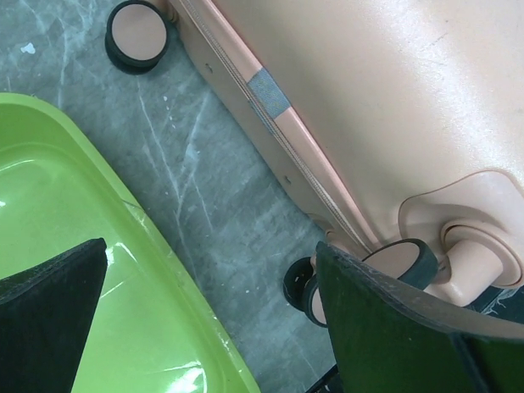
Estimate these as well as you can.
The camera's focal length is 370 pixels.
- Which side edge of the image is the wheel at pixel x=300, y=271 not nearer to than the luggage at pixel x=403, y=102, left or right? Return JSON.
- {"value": "right"}
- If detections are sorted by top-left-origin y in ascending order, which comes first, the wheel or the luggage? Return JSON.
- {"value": "the luggage"}
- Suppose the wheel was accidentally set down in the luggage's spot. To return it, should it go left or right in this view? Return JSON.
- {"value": "left"}
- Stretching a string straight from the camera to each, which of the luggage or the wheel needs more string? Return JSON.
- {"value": "the wheel"}
